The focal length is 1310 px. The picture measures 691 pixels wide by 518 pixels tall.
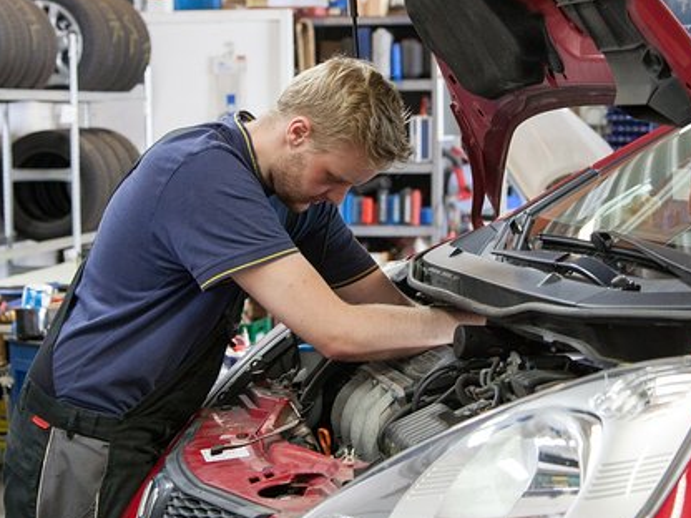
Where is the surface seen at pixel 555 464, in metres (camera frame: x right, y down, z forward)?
(0.23, 0.23, 1.46)

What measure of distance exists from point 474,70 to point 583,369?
791 millimetres

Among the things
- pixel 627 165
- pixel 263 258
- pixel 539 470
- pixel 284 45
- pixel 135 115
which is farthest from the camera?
pixel 135 115

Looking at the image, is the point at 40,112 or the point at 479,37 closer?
the point at 479,37

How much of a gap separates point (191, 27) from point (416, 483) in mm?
7509

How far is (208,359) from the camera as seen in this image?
7.64 feet

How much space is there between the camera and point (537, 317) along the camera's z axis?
6.09 feet

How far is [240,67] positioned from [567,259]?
259 inches

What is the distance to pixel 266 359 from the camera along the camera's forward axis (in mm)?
2647

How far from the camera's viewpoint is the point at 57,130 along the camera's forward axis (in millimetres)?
8265

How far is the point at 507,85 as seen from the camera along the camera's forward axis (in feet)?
8.09

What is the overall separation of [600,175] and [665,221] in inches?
14.2

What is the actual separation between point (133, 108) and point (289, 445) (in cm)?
861

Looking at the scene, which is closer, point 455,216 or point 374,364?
point 374,364

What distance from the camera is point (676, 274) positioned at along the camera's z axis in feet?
5.91

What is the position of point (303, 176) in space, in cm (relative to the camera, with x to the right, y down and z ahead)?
(-7, -14, 225)

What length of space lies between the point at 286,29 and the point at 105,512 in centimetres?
625

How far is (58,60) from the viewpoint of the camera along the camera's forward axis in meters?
8.11

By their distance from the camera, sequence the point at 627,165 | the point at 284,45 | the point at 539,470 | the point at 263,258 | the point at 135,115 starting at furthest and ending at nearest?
the point at 135,115 > the point at 284,45 > the point at 627,165 > the point at 263,258 > the point at 539,470

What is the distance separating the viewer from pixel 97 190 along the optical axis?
8178mm

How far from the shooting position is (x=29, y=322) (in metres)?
4.70

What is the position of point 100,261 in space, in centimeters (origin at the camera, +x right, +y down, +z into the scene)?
(-42, 0, 225)

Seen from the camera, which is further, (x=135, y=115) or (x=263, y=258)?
(x=135, y=115)
